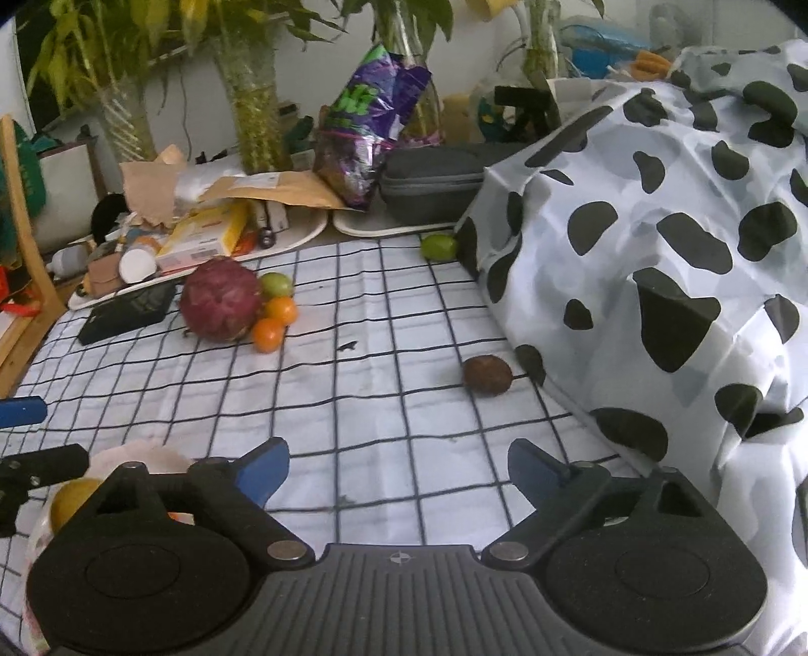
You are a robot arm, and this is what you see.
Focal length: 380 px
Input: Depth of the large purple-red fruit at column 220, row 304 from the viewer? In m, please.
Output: The camera is 0.284 m from the large purple-red fruit at column 220, row 304.
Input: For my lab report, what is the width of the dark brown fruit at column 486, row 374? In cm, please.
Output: About 3.4 cm, judging by the image.
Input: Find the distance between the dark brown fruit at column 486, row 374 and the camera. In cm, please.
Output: Looks like 24.7 cm.
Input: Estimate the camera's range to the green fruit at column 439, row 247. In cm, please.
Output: Depth: 36.9 cm.
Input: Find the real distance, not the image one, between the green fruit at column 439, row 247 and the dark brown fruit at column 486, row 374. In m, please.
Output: About 0.172 m apart.
